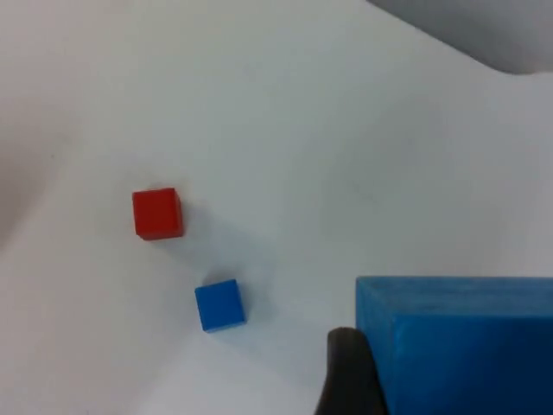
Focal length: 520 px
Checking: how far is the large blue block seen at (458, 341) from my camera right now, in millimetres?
Around 85 mm.

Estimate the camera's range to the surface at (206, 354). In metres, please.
About 0.368 m.

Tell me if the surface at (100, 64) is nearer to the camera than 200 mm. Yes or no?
no

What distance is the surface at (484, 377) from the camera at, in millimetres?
The surface at (484, 377) sits about 84 mm away.

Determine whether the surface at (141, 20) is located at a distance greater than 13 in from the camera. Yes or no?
yes

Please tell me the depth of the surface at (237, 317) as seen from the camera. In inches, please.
It's 13.7 in away.

